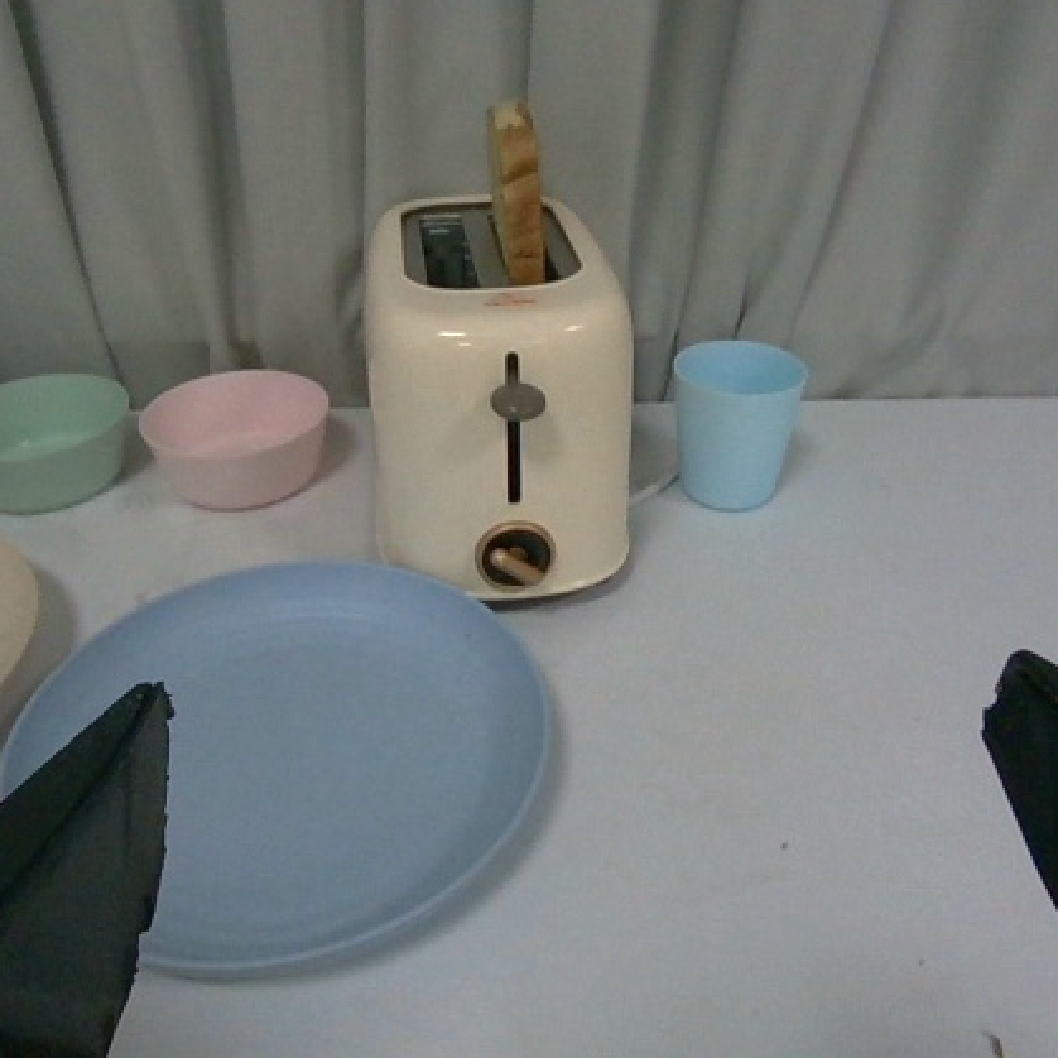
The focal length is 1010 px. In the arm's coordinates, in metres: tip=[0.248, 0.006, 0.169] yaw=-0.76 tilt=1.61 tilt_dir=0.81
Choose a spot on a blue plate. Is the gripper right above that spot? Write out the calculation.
Blue plate: pixel (364, 718)
Spot straight below the gripper: below the picture
Offset right in the picture: about -0.059 m
Offset up in the picture: about 0.271 m
Picture right, in the arm's axes = (cos(yaw), sin(yaw)) = (cos(-0.76), sin(-0.76)) = (0.725, -0.689)
Picture up, in the arm's axes = (-sin(yaw), cos(yaw)) = (0.689, 0.725)
Move = offset right * picture right + offset up * picture up = -0.059 * (0.725, -0.689) + 0.271 * (0.689, 0.725) = (0.144, 0.237) m
Goal = tip + move = (0.248, 0.006) + (0.144, 0.237) = (0.392, 0.243) m
Length of the move = sqrt(0.144^2 + 0.237^2) = 0.277 m
Lined up (within 0.02 m)? 0.277 >= 0.02, so no
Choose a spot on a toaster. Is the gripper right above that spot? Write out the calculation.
Toaster: pixel (498, 382)
Spot straight below the gripper: below the picture
Offset right in the picture: about 0.006 m
Offset up in the picture: about 0.341 m
Picture right, in the arm's axes = (cos(yaw), sin(yaw)) = (cos(-0.76), sin(-0.76)) = (0.725, -0.689)
Picture up, in the arm's axes = (-sin(yaw), cos(yaw)) = (0.689, 0.725)
Move = offset right * picture right + offset up * picture up = 0.006 * (0.725, -0.689) + 0.341 * (0.689, 0.725) = (0.239, 0.243) m
Goal = tip + move = (0.248, 0.006) + (0.239, 0.243) = (0.487, 0.249) m
Length of the move = sqrt(0.239^2 + 0.243^2) = 0.341 m
Lined up (within 0.02 m)? 0.341 >= 0.02, so no
